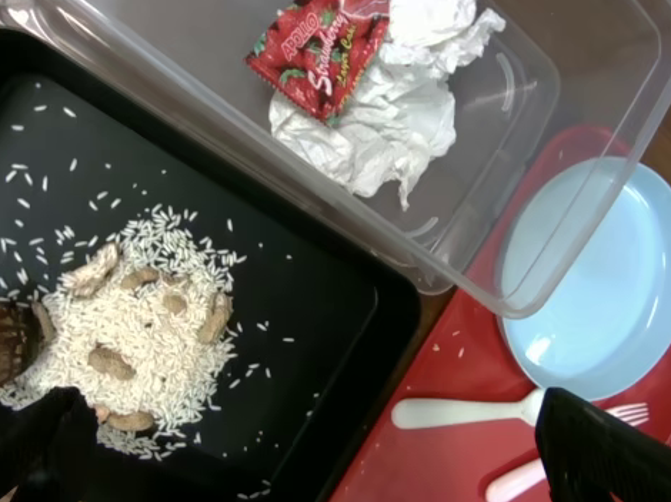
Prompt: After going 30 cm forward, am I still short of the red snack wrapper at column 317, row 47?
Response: No

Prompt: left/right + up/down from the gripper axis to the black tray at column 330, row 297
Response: Right: 0.9 cm and down: 8.9 cm

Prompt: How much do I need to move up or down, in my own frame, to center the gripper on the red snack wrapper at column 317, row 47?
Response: Up: 6.0 cm

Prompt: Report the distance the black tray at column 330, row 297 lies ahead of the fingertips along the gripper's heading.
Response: 18.6 cm

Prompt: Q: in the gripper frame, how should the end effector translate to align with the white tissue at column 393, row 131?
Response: Right: 4.7 cm and up: 1.2 cm

